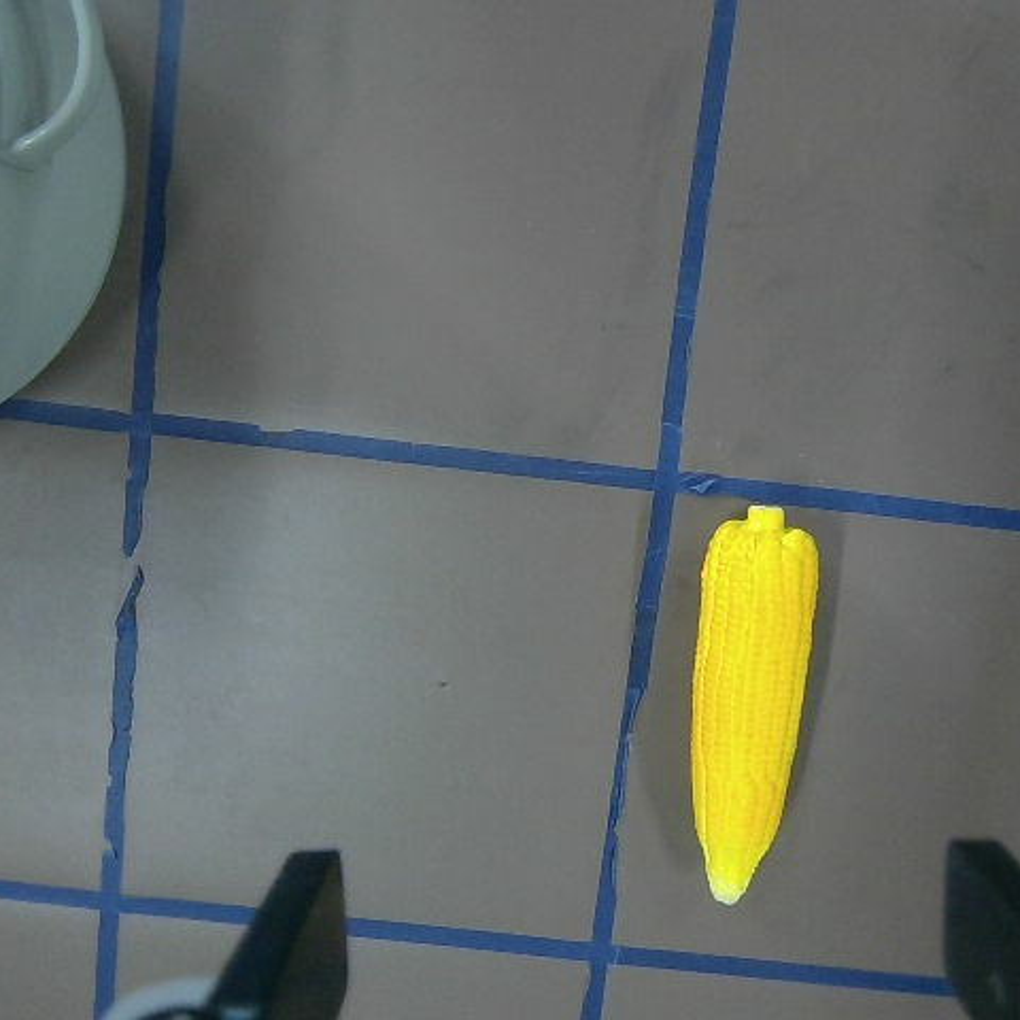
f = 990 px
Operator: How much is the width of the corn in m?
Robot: 0.046
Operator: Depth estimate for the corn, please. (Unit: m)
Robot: 0.418
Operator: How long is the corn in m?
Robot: 0.185
